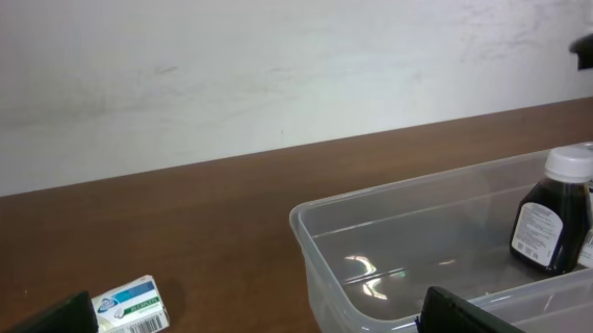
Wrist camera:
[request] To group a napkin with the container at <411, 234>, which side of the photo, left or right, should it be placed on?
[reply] right
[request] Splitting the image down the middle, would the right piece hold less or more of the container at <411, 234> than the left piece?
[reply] more
